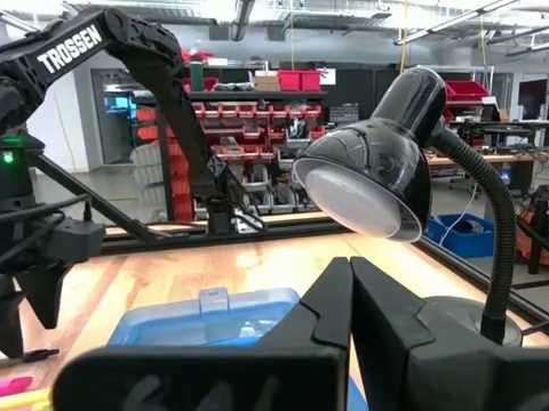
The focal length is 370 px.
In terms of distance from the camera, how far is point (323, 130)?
2.479 metres

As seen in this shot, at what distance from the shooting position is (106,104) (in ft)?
16.528

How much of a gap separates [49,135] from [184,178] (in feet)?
10.430

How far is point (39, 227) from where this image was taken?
0.385m

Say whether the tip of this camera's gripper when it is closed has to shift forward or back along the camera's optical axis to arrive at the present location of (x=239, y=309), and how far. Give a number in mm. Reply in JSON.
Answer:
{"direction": "forward", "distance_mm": 311}

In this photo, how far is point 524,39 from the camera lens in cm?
459.5

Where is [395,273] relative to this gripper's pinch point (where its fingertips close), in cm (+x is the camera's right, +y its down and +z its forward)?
(17.3, 9.0, 47.4)

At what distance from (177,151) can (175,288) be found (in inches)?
85.26

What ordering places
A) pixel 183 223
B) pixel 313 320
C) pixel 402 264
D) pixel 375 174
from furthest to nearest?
1. pixel 183 223
2. pixel 402 264
3. pixel 375 174
4. pixel 313 320

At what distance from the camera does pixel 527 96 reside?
131.22 inches

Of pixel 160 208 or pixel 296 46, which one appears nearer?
pixel 160 208

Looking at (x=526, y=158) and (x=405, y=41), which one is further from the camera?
(x=405, y=41)

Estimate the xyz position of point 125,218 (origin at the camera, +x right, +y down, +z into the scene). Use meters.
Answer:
(-0.280, 0.025, 0.738)

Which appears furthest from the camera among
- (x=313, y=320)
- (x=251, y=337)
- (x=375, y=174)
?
(x=251, y=337)

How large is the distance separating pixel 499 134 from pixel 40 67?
3.357 meters

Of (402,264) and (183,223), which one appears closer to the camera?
(402,264)

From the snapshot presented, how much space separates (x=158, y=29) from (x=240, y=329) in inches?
17.19

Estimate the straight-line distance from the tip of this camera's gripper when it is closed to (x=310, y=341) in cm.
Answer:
5.1

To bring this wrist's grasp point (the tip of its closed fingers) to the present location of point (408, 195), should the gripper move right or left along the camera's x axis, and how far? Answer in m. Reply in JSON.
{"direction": "right", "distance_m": 0.056}

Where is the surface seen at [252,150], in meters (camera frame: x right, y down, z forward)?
(-0.139, -0.366, 2.487)

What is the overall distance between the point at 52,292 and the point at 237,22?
16.798 feet

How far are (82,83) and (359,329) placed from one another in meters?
5.654

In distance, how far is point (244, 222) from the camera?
2.558 ft

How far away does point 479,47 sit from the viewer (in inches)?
186.58

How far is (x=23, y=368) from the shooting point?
1.384 feet

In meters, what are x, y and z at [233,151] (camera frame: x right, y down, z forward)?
(-0.257, -0.354, 2.473)

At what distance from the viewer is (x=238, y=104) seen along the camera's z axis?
94.44 inches
